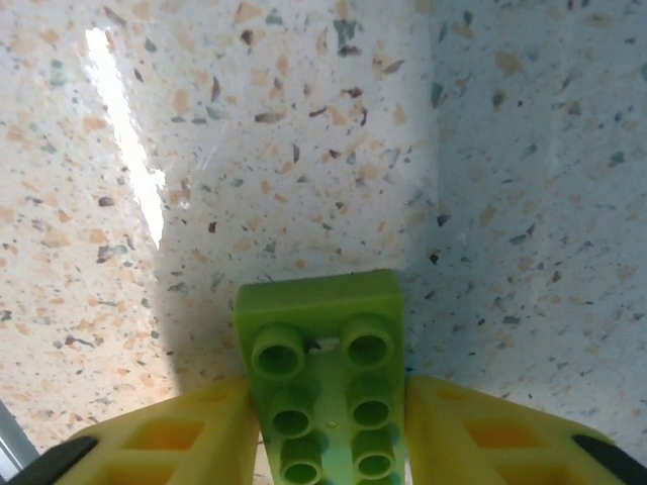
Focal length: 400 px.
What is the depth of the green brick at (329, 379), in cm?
8.2
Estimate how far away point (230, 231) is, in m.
0.07
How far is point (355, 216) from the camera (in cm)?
7.5
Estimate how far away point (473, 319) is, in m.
0.09
